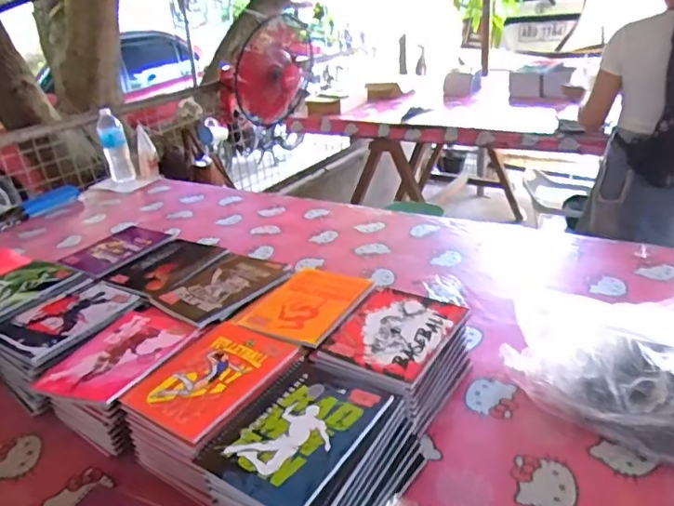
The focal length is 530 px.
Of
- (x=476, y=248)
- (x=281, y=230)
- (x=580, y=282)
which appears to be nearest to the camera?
(x=580, y=282)

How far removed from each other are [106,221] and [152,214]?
0.138 m

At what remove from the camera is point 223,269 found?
1001mm

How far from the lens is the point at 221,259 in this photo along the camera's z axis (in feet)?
3.390

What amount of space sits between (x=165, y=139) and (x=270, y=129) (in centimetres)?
58.2

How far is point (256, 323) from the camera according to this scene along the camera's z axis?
836 mm

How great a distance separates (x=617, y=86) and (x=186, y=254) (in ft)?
4.484

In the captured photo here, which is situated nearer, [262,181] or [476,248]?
[476,248]

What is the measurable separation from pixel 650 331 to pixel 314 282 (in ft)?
1.656

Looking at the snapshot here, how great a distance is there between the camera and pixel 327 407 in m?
0.650

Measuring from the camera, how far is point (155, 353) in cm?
78.7

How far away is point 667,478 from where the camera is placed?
0.630 meters

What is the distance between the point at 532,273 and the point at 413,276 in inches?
9.39

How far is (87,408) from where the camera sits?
27.78 inches

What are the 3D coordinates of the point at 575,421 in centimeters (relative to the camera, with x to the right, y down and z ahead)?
(31.8, 22.5, 71.1)

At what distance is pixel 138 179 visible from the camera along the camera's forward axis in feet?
6.427

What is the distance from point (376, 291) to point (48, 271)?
0.665m

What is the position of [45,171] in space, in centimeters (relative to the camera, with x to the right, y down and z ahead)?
(-96.3, -26.8, 176.4)

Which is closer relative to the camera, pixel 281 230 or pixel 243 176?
pixel 281 230

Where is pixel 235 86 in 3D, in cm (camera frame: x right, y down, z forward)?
(-39.1, -64.4, 206.2)

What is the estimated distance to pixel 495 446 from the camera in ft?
2.292

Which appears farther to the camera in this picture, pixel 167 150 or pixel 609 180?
pixel 167 150

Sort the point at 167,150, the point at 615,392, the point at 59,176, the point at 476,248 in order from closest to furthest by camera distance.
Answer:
the point at 615,392
the point at 476,248
the point at 59,176
the point at 167,150
